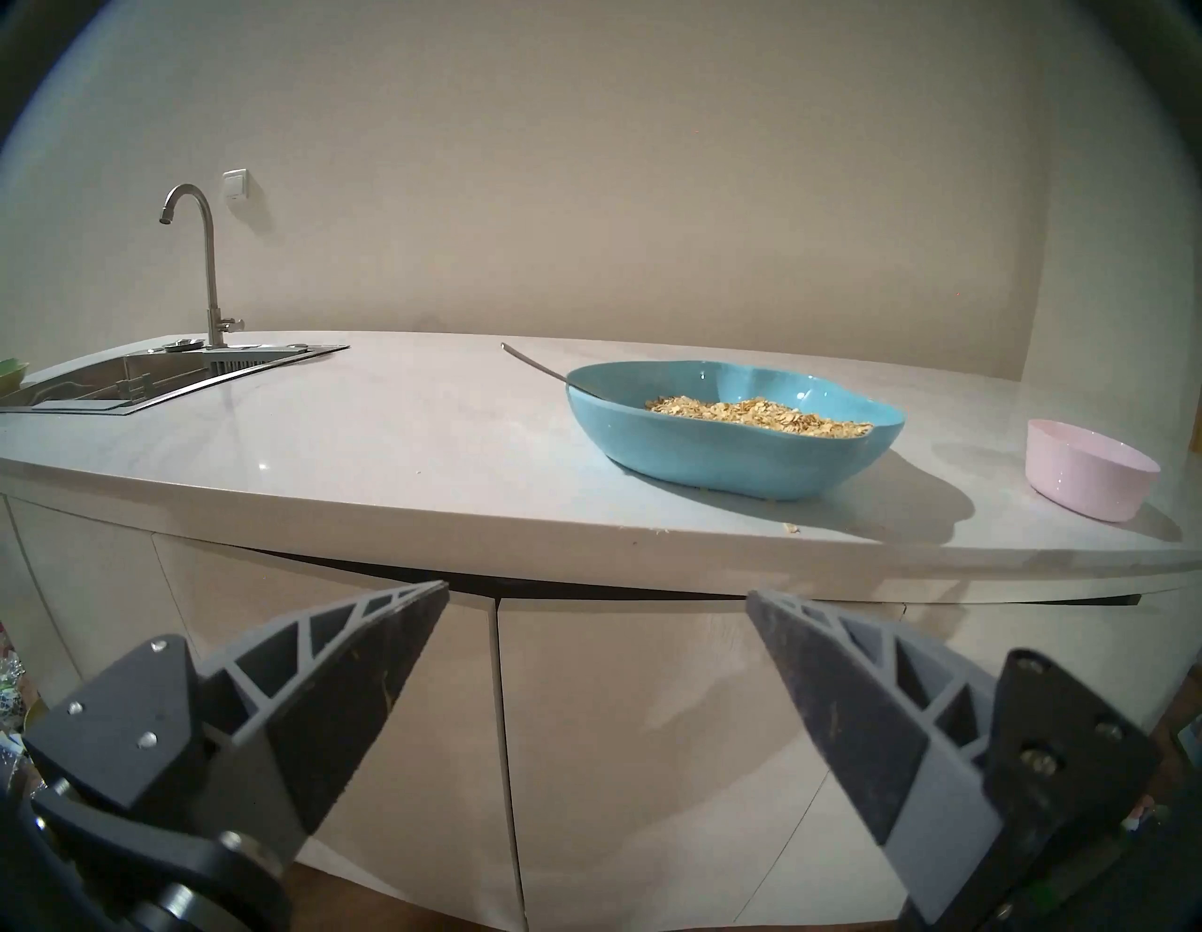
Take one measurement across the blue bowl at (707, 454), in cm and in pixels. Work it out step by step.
Physical size ≈ 19.3 cm
Edge pixels: (569, 401), (883, 452)
Size in pixels = √((883 - 569)² + (452 - 401)²) = 318 px
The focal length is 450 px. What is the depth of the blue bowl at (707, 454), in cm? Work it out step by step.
Depth = focal length × physical size / size in pixels = 450 × 19.3 / 318 = 27.3 cm
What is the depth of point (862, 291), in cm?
111.4
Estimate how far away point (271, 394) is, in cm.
48.2
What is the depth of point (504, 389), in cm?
53.0
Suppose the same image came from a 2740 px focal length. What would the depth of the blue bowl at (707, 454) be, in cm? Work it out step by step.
Depth = focal length × physical size / size in pixels = 2740 × 19.3 / 318 = 166.3 cm
